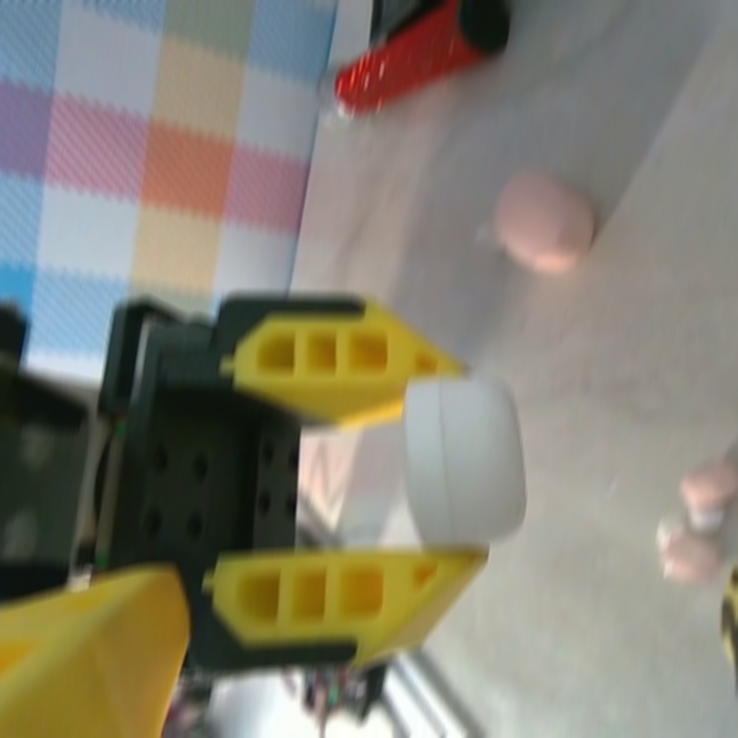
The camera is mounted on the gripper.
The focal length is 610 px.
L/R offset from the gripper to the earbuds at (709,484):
right: 96 mm
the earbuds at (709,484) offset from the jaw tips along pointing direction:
113 mm
